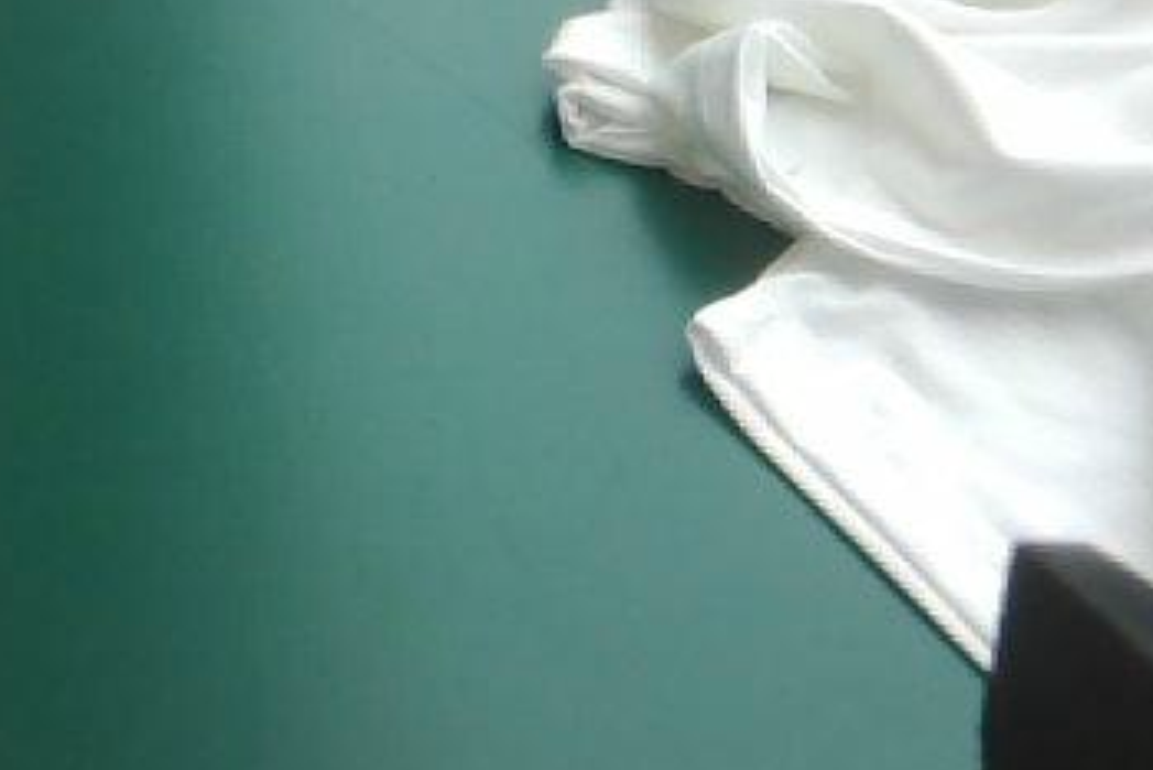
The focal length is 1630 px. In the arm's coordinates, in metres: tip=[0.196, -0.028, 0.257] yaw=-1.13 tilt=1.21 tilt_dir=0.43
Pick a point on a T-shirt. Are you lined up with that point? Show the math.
T-shirt: at (1098, 176)
Going straight down, the gripper lands: below the picture
Gap right in the picture ≈ 0.172 m
Gap up in the picture ≈ 0.244 m
Picture right, in the arm's axes = (cos(yaw), sin(yaw)) = (cos(-1.13), sin(-1.13)) = (0.427, -0.904)
Picture up, in the arm's axes = (-sin(yaw), cos(yaw)) = (0.904, 0.427)
Move = gap right × picture right + gap up × picture up = 0.172 × (0.427, -0.904) + 0.244 × (0.904, 0.427) = (0.294, -0.051) m
Target = tip + move = (0.196, -0.028) + (0.294, -0.051) = (0.490, -0.079) m
Distance to move = √(0.294² + (-0.051)²) = 0.298 m
Lined up (within 0.02 m)? 0.298 ≥ 0.02, so no
